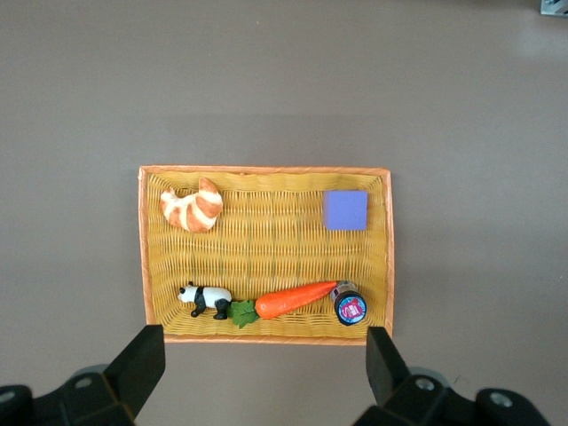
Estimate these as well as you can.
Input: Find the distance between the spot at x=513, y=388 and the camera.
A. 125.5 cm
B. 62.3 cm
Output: B.
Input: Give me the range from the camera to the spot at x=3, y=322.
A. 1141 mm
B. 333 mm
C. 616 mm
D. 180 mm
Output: C.
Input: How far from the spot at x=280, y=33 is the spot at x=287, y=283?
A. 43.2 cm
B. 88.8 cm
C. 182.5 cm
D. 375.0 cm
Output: A.
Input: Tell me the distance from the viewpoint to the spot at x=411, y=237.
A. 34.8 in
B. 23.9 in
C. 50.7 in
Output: B.
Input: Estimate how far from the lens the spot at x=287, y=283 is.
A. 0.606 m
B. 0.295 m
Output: A.
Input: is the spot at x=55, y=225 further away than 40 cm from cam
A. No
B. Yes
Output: B.
